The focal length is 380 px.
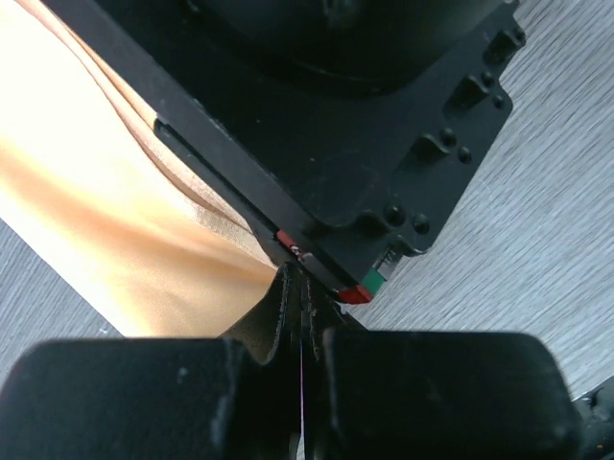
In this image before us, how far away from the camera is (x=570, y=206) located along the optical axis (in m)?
0.139

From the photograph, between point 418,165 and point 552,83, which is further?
point 552,83

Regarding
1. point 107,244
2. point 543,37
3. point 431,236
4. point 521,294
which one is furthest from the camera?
point 107,244

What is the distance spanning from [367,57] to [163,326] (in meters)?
0.170

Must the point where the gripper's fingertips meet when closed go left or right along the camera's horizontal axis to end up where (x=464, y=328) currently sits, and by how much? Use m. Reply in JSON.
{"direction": "right", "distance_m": 0.069}

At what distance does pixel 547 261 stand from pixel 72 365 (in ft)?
0.526

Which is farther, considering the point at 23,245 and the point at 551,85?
the point at 23,245

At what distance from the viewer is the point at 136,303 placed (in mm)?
184

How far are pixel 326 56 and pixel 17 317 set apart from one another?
0.231m

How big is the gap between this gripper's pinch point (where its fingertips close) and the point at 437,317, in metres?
0.062

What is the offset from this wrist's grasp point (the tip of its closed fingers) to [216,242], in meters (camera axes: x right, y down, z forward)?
(-0.037, -0.013, 0.018)

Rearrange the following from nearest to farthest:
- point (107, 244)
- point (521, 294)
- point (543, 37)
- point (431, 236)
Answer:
point (431, 236)
point (543, 37)
point (521, 294)
point (107, 244)

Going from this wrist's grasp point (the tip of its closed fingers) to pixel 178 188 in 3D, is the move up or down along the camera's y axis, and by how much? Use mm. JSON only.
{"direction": "up", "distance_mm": 37}

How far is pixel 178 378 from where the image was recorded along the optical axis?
0.032 m

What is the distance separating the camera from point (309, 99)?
0.055m

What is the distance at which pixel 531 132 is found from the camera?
0.136 m

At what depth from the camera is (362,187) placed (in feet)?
0.185

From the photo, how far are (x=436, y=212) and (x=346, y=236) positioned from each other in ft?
0.069

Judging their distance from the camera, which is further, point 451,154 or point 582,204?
point 582,204

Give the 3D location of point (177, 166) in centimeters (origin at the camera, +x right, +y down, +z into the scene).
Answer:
(-5.6, -2.8, 16.0)

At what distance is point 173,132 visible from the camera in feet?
0.209

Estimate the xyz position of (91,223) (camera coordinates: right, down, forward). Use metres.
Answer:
(-0.103, -0.004, 0.178)

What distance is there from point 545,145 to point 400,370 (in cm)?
13.7

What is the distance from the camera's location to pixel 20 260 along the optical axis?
0.629 ft

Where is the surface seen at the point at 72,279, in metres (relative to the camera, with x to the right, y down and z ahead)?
(-0.119, 0.024, 0.188)

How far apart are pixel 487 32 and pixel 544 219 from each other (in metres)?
0.089

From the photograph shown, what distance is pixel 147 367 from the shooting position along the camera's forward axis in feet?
0.107
